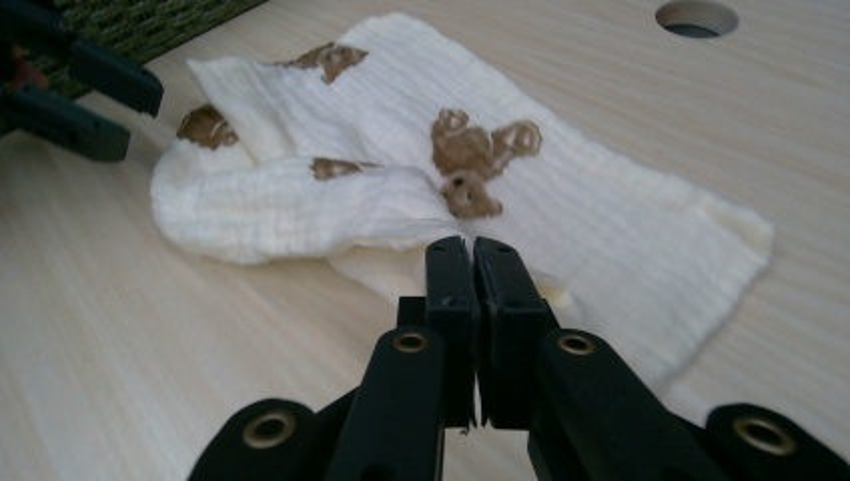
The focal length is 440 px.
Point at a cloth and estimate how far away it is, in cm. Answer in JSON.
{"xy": [393, 151], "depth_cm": 24.2}
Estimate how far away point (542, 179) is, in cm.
21.9
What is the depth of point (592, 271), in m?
0.187
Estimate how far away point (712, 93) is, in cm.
24.2
